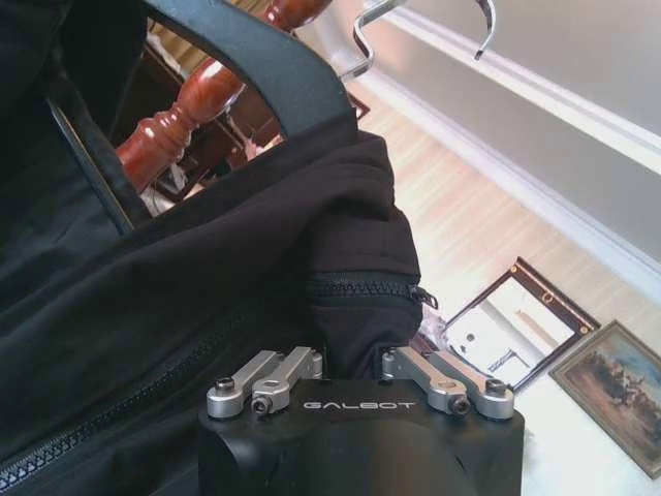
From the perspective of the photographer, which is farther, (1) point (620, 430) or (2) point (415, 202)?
(2) point (415, 202)

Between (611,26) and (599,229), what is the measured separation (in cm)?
167.9

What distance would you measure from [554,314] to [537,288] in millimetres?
227

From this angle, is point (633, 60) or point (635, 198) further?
point (635, 198)

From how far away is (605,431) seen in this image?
270.2cm

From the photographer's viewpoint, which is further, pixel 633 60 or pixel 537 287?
pixel 537 287

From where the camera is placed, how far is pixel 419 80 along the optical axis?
394.9 cm

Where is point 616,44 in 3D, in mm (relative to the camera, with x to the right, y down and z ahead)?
(1486, -1060, 2058)

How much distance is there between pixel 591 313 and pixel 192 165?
11.499 feet

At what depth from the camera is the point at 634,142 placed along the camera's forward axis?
2.36 m

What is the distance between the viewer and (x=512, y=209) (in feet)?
11.58

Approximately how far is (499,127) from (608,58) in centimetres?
123.1

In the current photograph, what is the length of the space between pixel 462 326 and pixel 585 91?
185.2 cm

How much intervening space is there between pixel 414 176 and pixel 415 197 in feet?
0.82

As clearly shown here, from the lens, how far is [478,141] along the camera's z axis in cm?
384.3

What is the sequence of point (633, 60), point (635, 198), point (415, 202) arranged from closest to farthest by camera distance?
point (633, 60) → point (635, 198) → point (415, 202)

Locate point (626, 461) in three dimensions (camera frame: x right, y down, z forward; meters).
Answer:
(1.952, 1.368, 2.613)

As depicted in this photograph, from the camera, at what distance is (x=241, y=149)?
11.815ft

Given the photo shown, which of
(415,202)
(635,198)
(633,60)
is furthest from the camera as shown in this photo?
(415,202)

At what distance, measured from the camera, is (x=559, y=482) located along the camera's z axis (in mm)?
2705

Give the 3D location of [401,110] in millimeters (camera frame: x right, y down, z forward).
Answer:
(821, -1549, 4421)

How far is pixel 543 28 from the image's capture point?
2363 millimetres

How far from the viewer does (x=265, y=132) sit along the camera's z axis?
5081mm
